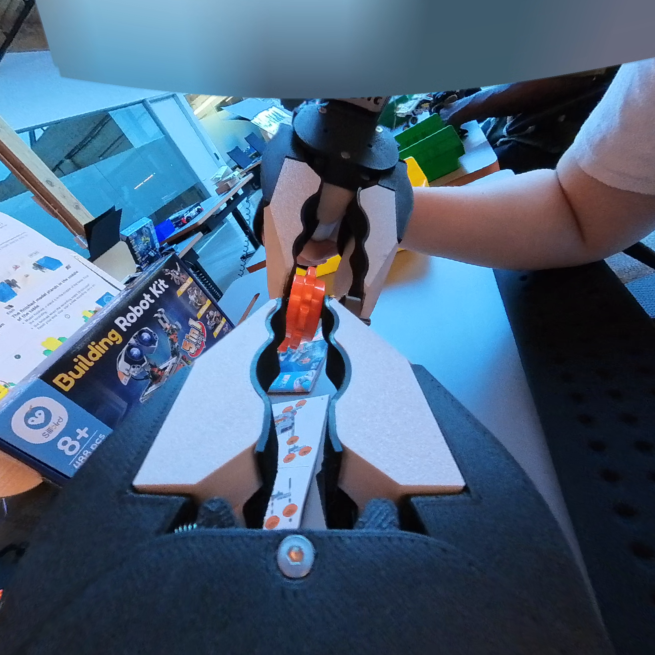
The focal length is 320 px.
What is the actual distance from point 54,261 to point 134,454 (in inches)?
22.87

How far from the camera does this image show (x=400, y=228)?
0.20 m

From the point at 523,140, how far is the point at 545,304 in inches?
33.32

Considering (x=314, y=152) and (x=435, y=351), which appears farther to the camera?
(x=435, y=351)

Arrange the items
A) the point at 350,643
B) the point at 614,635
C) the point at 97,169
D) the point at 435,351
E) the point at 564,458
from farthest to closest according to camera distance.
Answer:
the point at 97,169 > the point at 435,351 > the point at 564,458 > the point at 614,635 > the point at 350,643

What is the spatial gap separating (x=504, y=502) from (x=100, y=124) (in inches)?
253.86

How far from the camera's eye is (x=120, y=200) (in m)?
4.61

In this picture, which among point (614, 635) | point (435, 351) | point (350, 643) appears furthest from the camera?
point (435, 351)

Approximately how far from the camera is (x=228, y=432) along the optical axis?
0.240 ft

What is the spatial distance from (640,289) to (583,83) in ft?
1.97

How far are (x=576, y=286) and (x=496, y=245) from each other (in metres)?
0.09

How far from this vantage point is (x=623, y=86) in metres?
0.25

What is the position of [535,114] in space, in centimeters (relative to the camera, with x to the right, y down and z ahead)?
(51.8, -53.3, 85.6)

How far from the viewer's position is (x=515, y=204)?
0.33 meters

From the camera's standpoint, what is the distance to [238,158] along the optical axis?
4835 mm

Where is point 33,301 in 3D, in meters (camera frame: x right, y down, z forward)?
(-0.424, -0.037, 0.435)

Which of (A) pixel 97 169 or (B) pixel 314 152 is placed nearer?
(B) pixel 314 152

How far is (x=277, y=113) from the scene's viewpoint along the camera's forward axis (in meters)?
1.43

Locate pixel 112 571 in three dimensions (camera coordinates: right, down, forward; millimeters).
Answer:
(-33, 37, 46)

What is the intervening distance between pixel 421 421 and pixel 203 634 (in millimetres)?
57

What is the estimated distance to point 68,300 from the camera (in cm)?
46.9

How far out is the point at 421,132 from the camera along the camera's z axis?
3.047 ft

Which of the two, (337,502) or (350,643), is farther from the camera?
(337,502)
